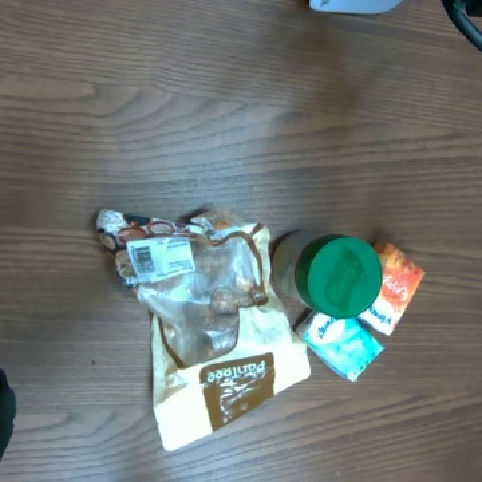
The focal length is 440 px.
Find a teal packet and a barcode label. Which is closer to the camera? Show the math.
Teal packet: pixel (344, 346), depth ~ 40.8 cm
Barcode label: pixel (159, 255), depth ~ 34.6 cm
Comparison: 34.6 < 40.8
Answer: barcode label
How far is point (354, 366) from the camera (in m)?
0.413
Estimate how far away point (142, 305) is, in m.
0.389
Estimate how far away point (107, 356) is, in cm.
38.5
